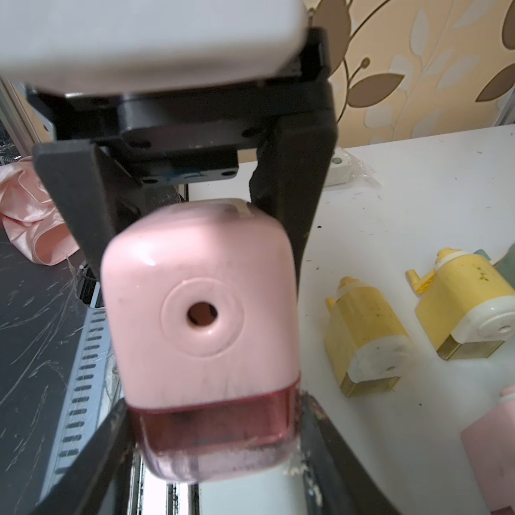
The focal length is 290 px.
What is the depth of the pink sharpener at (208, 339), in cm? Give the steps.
Actual size: about 5.2 cm
Edge pixels: (114, 351), (297, 329)
Size in the image = sqrt((297 - 114)^2 + (351 - 329)^2) = 184 px
Distance from the camera = focal length * actual size / size in the image = 290 * 5.2 / 184 = 8.2 cm
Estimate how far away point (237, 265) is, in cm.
7.6
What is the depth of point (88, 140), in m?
0.088
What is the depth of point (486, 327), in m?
0.246
